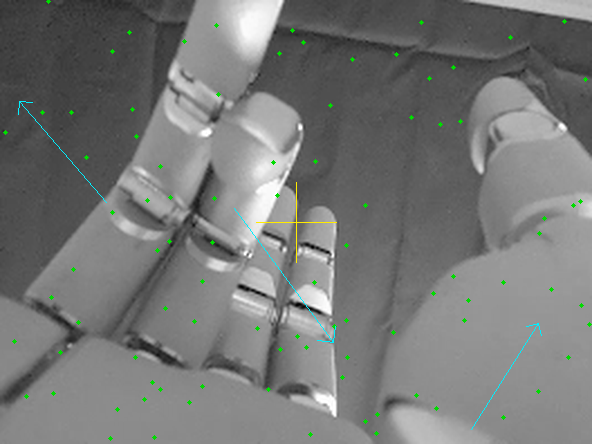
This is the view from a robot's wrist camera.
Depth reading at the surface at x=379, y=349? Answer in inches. 22.8 inches
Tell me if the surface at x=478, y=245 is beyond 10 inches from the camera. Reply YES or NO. YES
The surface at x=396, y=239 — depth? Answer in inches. 22.2 inches
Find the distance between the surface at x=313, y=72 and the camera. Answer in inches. 21.2 inches
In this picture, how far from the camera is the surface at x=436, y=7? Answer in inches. 21.2 inches
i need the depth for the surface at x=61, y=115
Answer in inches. 20.9 inches
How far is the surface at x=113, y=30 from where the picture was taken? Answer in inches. 20.6 inches
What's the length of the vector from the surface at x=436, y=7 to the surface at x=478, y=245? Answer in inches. 9.4 inches
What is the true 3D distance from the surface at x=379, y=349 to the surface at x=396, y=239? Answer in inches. 4.7 inches
